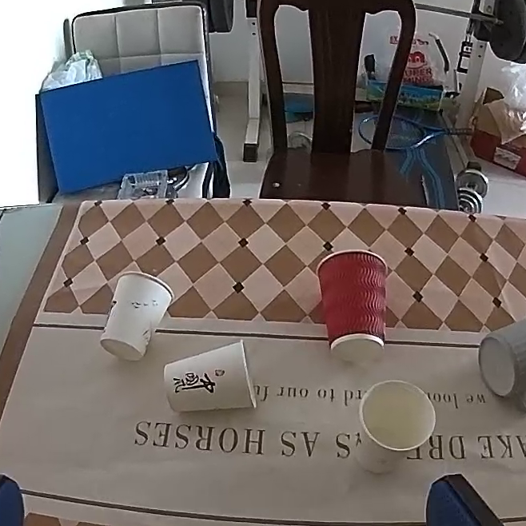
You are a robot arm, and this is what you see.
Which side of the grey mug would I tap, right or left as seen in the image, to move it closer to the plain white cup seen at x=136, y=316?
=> right
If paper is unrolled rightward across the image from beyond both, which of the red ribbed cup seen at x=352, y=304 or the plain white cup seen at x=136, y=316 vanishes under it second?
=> the red ribbed cup
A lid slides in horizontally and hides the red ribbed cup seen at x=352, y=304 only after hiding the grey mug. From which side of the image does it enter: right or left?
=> right
